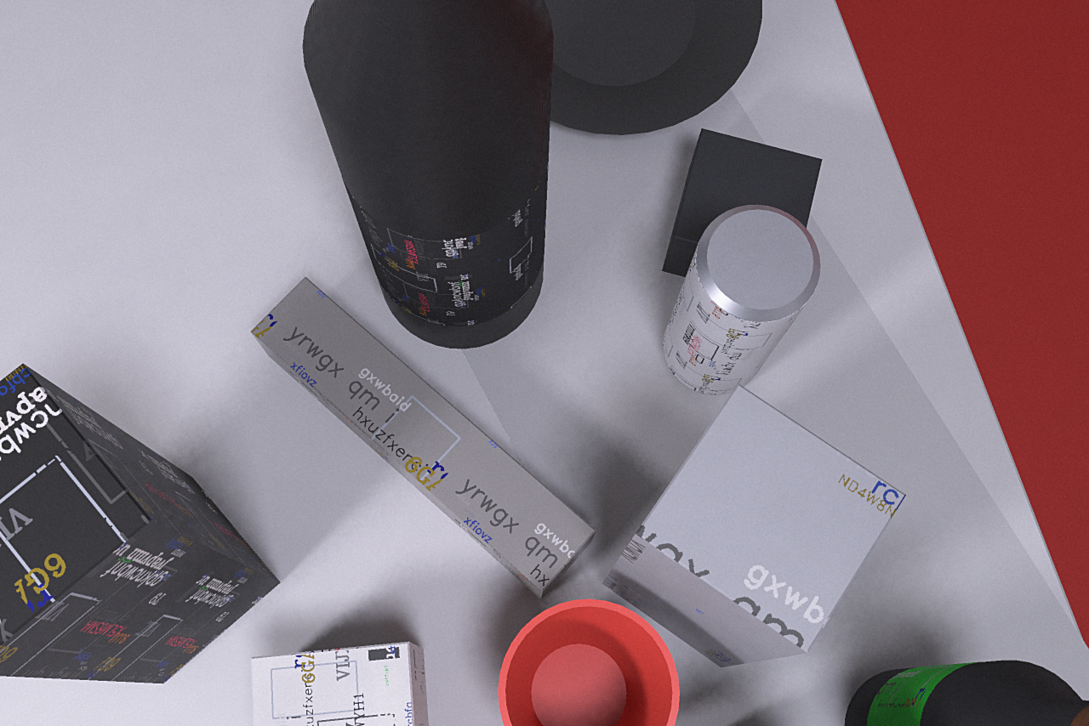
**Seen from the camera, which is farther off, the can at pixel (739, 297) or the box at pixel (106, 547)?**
the can

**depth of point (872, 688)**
56.4 centimeters

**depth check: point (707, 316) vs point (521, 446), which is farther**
point (521, 446)

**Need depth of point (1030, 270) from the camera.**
141.5 centimeters

